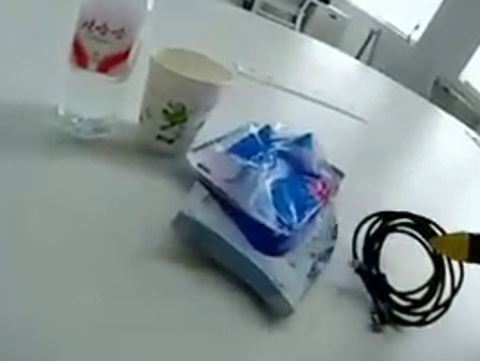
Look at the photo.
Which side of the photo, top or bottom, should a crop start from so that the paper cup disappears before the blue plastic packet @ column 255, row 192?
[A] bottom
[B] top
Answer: [B]
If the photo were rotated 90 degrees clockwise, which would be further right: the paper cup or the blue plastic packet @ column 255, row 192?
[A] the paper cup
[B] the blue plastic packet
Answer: [A]
